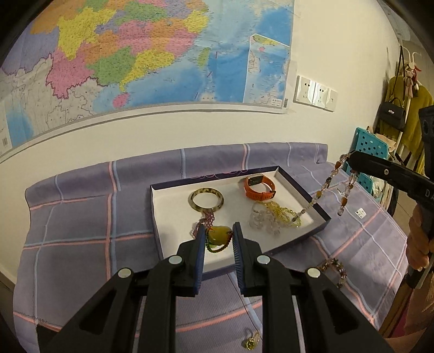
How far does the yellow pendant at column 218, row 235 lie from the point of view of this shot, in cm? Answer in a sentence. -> The yellow pendant at column 218, row 235 has a depth from the camera of 11.9 cm.
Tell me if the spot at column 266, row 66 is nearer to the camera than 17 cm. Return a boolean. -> false
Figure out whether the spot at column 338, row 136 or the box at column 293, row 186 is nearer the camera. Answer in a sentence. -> Between the box at column 293, row 186 and the spot at column 338, row 136, the one that comes first in depth is the box at column 293, row 186.
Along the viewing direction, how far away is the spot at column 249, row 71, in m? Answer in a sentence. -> Along the camera's viewing axis, the spot at column 249, row 71 is 0.320 m out.
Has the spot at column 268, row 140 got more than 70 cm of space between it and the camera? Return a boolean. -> false
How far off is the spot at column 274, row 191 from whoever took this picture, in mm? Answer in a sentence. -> The camera is separated from the spot at column 274, row 191 by 330 mm.
